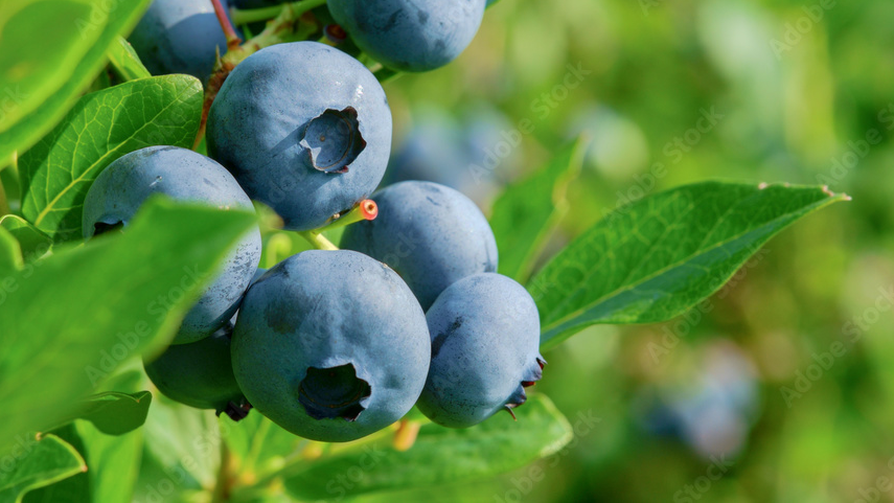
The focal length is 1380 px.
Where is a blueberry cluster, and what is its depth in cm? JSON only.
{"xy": [326, 178], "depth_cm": 11.4}
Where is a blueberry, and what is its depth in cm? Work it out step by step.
Pixel: (331, 345)
Edge pixels: (237, 318), (426, 372)
Size in the image = √((426 - 237)² + (372 - 318)²) = 197 px
Physical size ≈ 1.6 cm
Distance from the camera = focal length × physical size / size in the image = 1380 × 1.6 / 197 = 11.2 cm
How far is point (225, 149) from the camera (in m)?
0.114
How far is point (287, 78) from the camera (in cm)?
11.2
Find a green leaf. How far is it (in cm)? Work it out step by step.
Pixel: (665, 254)
Edge pixels: (540, 307), (825, 188)
Size in the image = √((825 - 540)² + (307 - 188)²) = 309 px
Physical size ≈ 3.1 cm
Distance from the camera = focal length × physical size / size in the image = 1380 × 3.1 / 309 = 13.8 cm
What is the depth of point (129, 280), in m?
0.087
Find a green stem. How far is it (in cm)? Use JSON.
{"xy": [277, 9], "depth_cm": 13.1}
